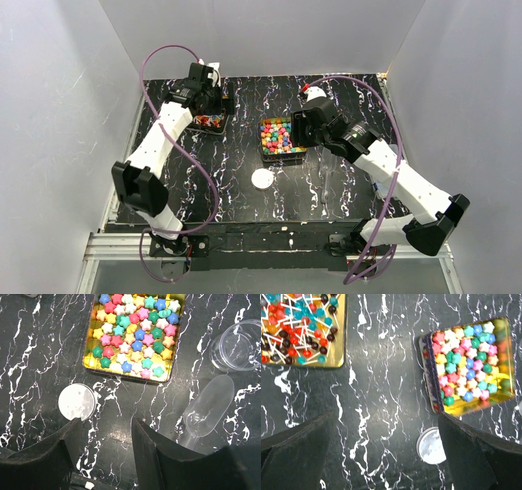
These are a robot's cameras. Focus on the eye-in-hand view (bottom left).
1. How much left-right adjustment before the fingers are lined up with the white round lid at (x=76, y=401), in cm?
left: 6.4 centimetres
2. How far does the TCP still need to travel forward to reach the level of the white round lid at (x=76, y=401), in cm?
16.9 centimetres
